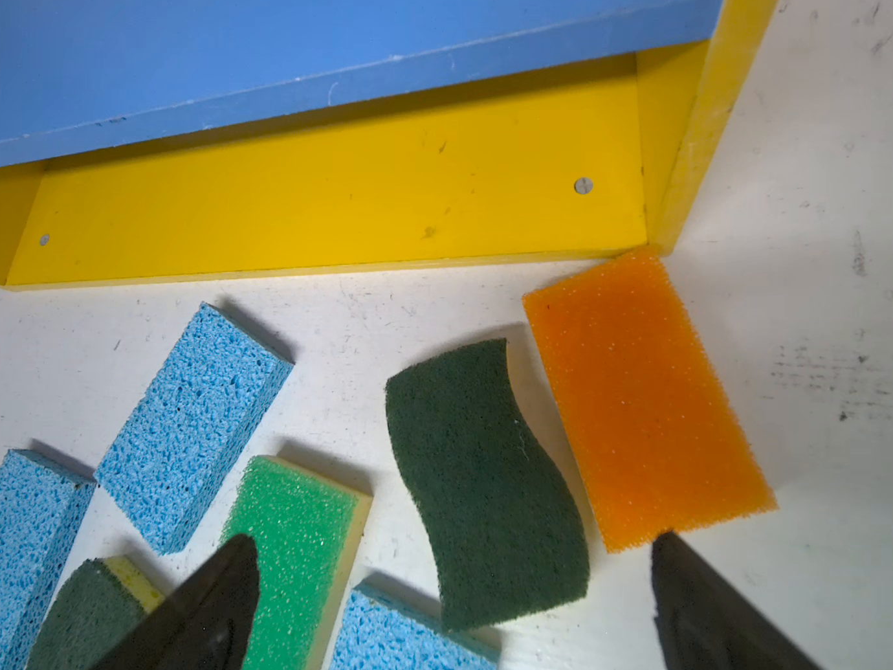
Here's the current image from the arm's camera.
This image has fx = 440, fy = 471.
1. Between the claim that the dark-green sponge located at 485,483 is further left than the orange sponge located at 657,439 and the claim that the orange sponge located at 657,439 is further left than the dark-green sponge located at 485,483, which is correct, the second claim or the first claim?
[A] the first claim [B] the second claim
A
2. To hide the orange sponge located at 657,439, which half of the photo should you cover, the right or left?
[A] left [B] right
B
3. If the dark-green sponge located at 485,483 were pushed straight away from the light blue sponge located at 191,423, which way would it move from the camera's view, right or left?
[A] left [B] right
B
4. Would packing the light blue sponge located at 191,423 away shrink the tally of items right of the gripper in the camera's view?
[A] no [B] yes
A
